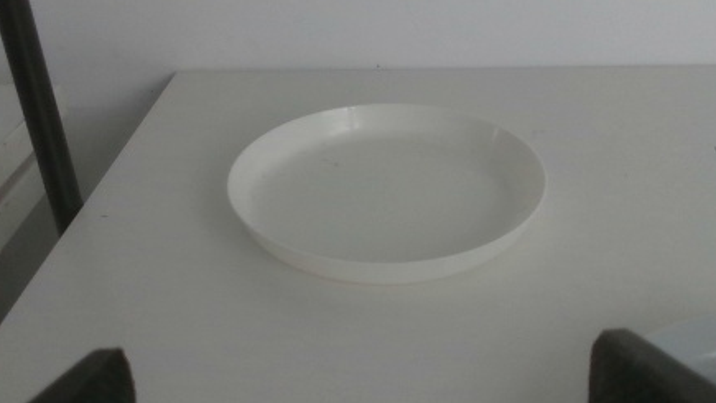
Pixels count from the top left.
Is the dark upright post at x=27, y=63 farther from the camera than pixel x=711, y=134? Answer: no
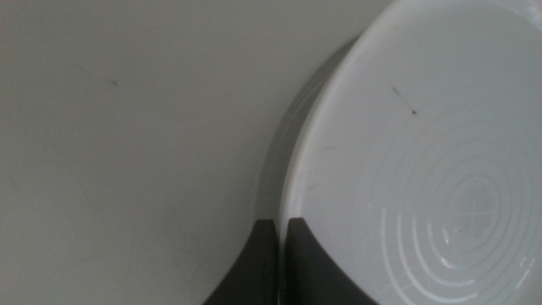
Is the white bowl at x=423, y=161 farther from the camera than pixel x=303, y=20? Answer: no
